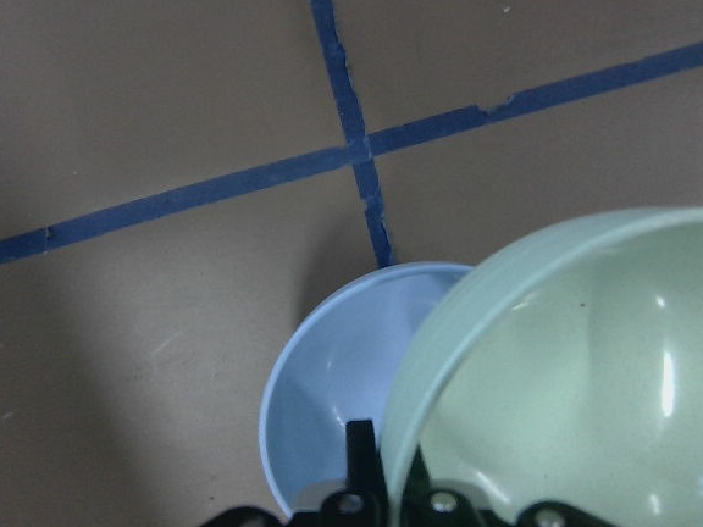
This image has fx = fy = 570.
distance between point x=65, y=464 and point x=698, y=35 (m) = 0.349
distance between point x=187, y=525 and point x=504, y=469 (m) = 0.182
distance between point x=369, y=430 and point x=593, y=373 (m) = 0.069
